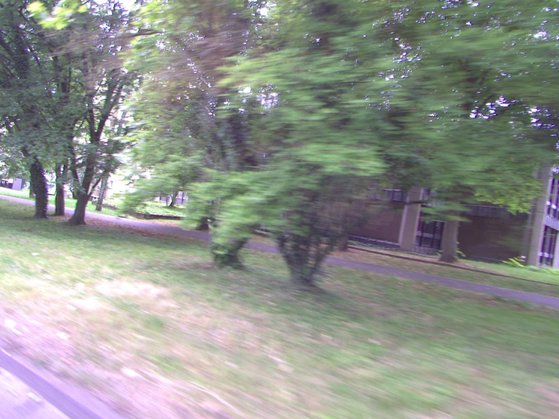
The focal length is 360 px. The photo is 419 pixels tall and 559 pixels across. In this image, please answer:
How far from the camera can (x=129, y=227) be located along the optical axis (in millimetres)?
16285

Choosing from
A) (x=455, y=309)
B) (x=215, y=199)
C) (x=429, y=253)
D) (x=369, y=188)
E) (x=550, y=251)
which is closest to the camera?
(x=369, y=188)

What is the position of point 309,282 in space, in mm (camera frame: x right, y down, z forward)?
(628, 1471, 7411)

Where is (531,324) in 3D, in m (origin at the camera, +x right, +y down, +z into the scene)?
(4.90, 2.16, 6.89)

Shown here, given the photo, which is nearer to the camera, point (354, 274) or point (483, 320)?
point (483, 320)

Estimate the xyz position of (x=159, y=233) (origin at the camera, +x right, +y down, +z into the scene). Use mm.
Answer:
(-5265, 1018, 15458)

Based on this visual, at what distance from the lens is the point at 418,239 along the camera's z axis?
880 inches

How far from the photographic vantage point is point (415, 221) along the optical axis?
20824 mm

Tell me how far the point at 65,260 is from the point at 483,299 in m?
9.90

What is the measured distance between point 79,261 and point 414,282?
27.9 feet

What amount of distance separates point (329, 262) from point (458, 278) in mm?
5131

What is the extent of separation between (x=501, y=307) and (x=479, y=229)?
1650 centimetres

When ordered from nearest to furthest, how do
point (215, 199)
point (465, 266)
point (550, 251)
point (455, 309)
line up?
point (215, 199)
point (455, 309)
point (465, 266)
point (550, 251)

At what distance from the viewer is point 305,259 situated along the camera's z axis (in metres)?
7.29

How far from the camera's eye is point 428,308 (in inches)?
285

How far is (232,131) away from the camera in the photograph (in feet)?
20.7

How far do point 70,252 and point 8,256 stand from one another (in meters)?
1.54

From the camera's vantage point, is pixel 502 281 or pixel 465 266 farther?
pixel 465 266

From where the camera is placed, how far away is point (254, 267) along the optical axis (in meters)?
10.2

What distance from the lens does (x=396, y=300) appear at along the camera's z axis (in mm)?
7829

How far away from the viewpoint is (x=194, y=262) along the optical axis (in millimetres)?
9267

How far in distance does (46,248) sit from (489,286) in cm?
1282

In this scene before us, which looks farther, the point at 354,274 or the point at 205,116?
the point at 354,274
